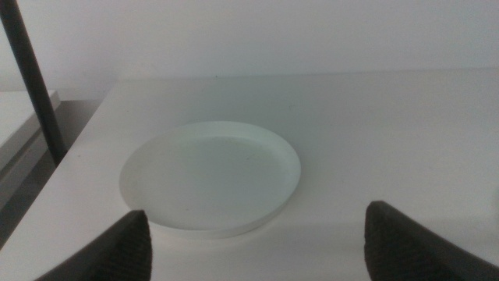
Counting only the direction the gripper points, the white bowl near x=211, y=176 is ahead of the jaw tips by 239 mm.
Seen from the wrist camera, the white bowl is offset from the fingertips by 45 mm left.
